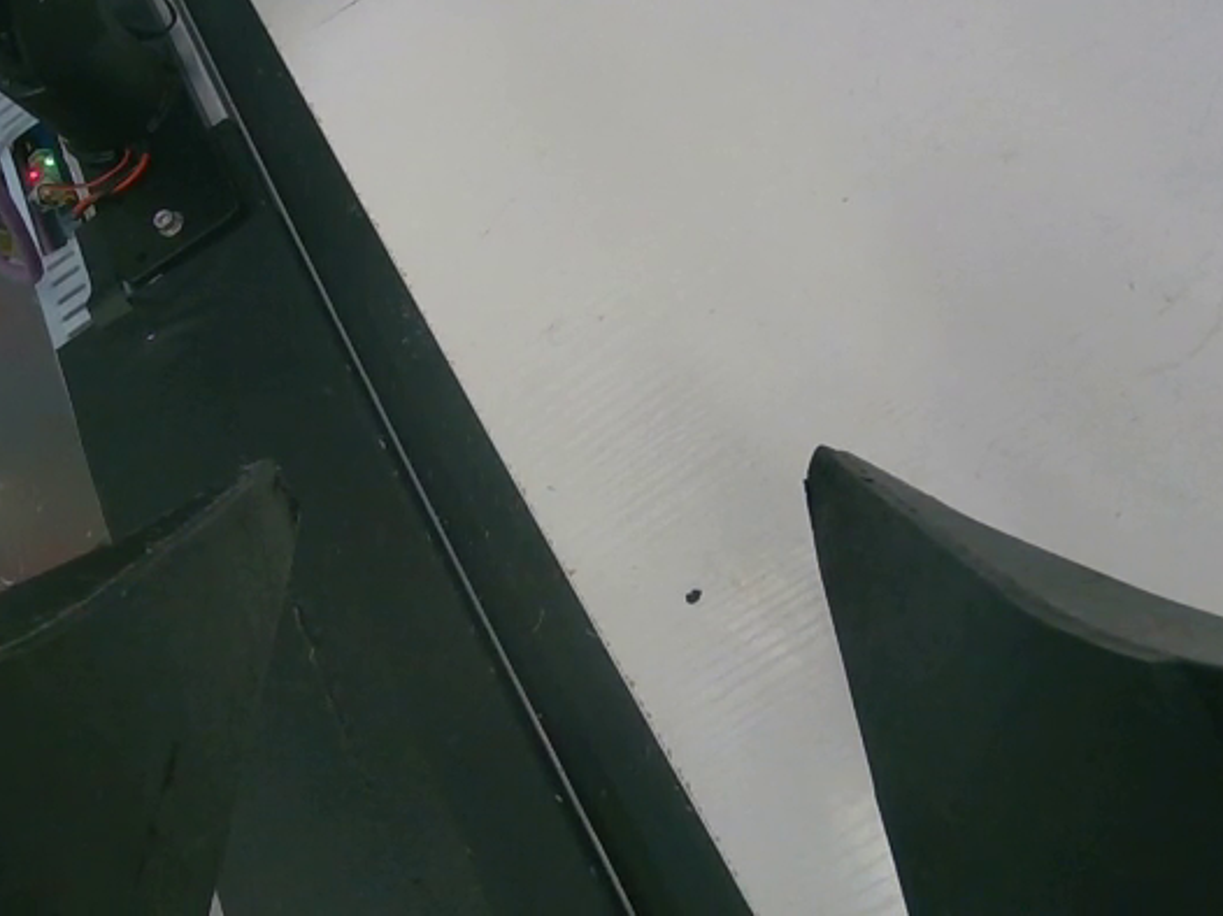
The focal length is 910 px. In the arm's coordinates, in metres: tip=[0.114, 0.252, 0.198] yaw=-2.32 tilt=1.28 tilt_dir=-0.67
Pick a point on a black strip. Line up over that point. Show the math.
Black strip: pixel (652, 833)
Spot straight below the gripper: (697, 616)
Offset right in the image ~ -0.019 m
Offset up in the image ~ -0.069 m
Image right, in the arm's axes = (cos(yaw), sin(yaw)) = (cos(-2.32), sin(-2.32)) = (-0.681, -0.732)
Image up, in the arm's axes = (-sin(yaw), cos(yaw)) = (0.732, -0.681)
Move = offset right * image right + offset up * image up = -0.019 * (-0.681, -0.732) + (-0.069) * (0.732, -0.681) = (-0.038, 0.061) m
New position = tip + move = (0.114, 0.252) + (-0.038, 0.061) = (0.076, 0.313) m
Length of the move = sqrt((-0.038)**2 + 0.061**2) = 0.072 m
Already lined up (within 0.02 m)? 0.072 >= 0.02, so no
